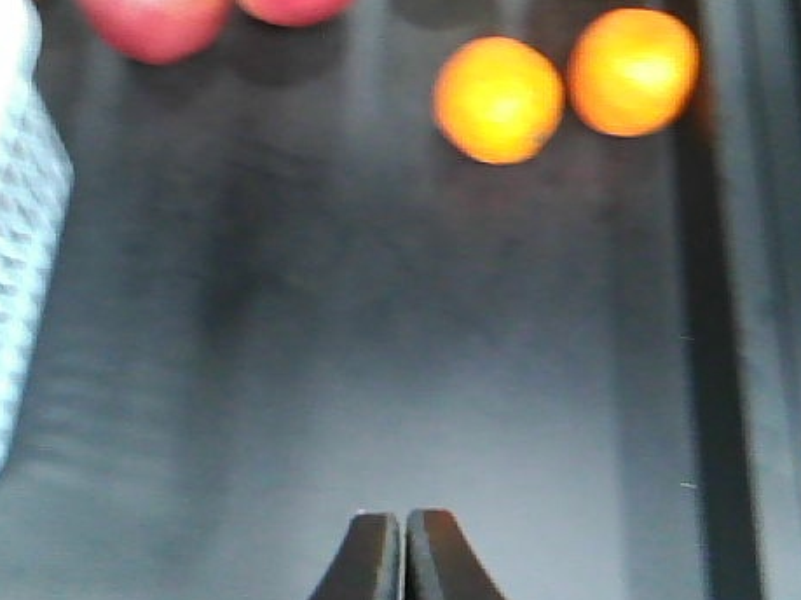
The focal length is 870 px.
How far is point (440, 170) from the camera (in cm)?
56.8
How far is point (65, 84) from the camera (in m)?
0.58
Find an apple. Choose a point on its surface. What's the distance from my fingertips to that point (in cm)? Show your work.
Where the fingertips would meet: pixel (397, 581), depth: about 12.0 cm
Apple: pixel (159, 16), depth: about 53.4 cm
Forward = object depth - fingertip depth = 53.4 - 12.0 = 41.4 cm
Right of the fingertips: about -14.4 cm
Down from the fingertips: about -24.3 cm
Straight-line distance = sqrt(forward^2 + right^2 + down^2) = sqrt(41.4^2 + (-14.4)^2 + (-24.3)^2) = 50.1 cm
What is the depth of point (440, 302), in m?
0.54
